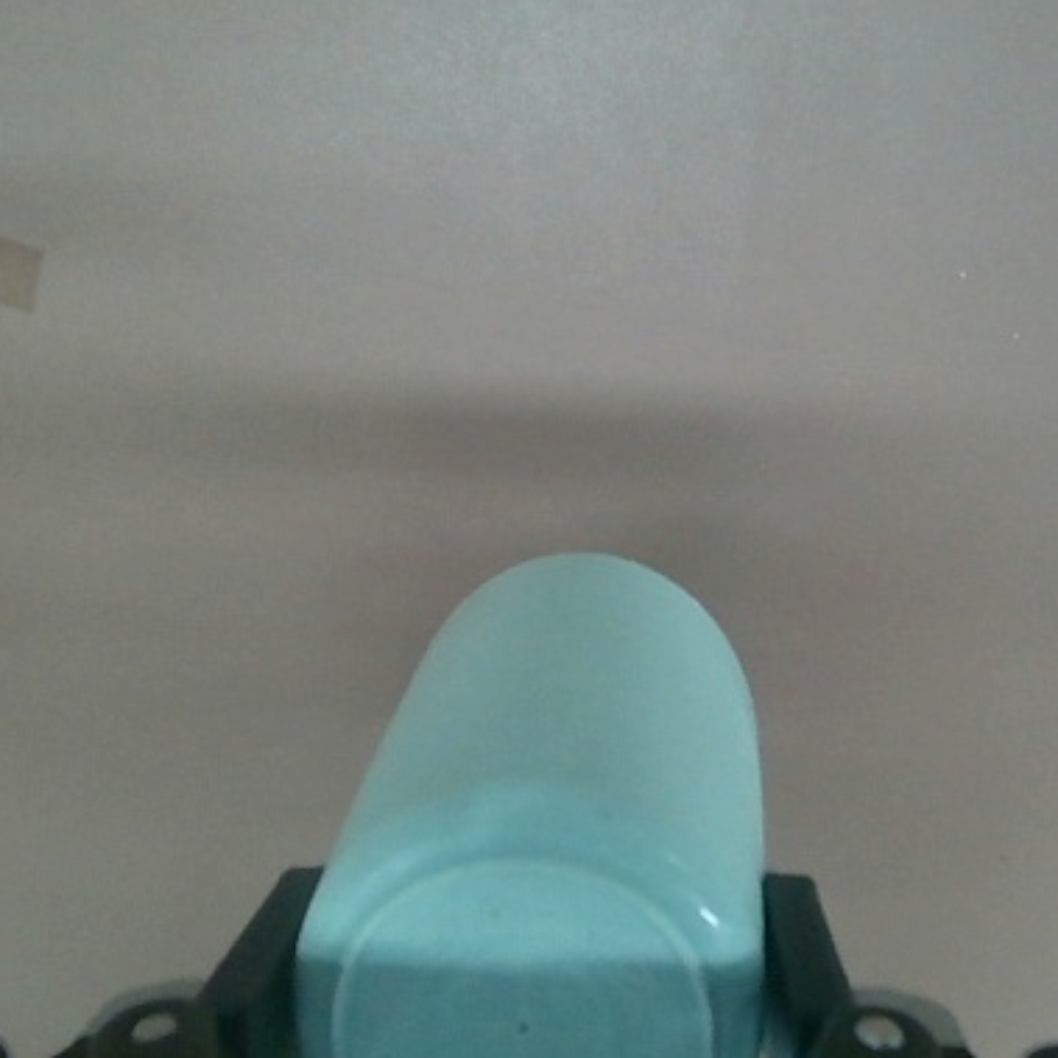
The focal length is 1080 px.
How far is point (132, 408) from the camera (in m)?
0.405
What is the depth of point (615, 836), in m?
0.119
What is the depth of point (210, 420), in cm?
40.8
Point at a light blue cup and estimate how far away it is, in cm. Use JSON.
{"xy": [529, 953], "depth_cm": 11.8}
